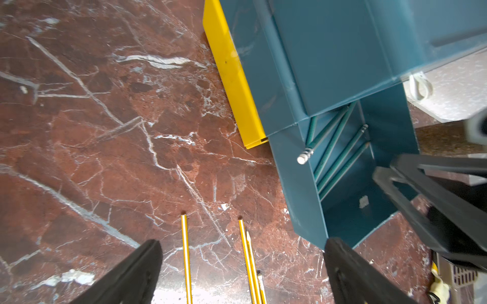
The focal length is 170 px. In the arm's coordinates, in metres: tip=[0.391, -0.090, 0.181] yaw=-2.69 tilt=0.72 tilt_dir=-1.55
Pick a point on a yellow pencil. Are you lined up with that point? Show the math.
Yellow pencil: at (183, 215)
Where the gripper would land if it went straight down: (202, 208)
Offset right in the picture ≈ -0.026 m
Offset up in the picture ≈ -0.008 m
Picture right, in the arm's axes = (cos(yaw), sin(yaw)) = (cos(-2.69), sin(-2.69)) = (-0.900, -0.436)
Picture up, in the arm's axes = (-sin(yaw), cos(yaw)) = (0.436, -0.900)
Move = offset right * picture right + offset up * picture up = -0.026 * (-0.900, -0.436) + (-0.008) * (0.436, -0.900) = (0.020, 0.019) m
Goal = tip + move = (0.391, -0.090) + (0.020, 0.019) = (0.411, -0.071) m
Length of the move = sqrt(0.020^2 + 0.019^2) = 0.028 m
Lined up (within 0.02 m)? 0.028 >= 0.02, so no
